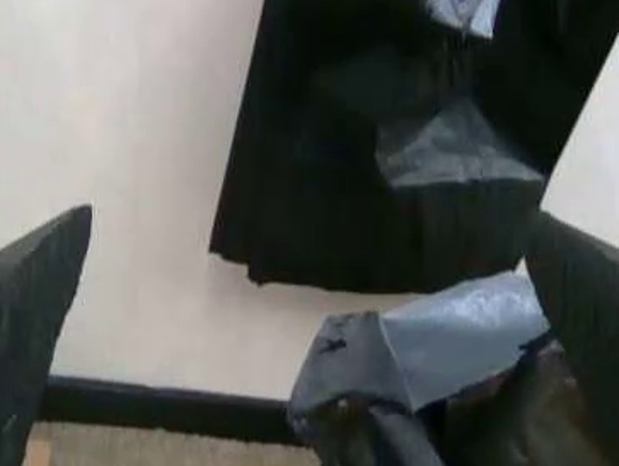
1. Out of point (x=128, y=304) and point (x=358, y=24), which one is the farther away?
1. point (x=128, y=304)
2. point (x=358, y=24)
1
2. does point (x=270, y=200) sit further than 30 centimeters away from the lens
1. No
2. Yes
2
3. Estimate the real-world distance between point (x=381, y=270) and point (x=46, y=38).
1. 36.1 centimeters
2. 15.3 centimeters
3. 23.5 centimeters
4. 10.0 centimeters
1
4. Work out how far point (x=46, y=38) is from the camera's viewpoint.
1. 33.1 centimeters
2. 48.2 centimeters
2
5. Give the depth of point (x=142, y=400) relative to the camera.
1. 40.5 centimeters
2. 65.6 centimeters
2
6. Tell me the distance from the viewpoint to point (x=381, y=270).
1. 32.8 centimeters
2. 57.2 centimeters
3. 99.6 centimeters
2
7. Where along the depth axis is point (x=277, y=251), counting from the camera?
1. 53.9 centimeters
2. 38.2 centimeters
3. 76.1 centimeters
1
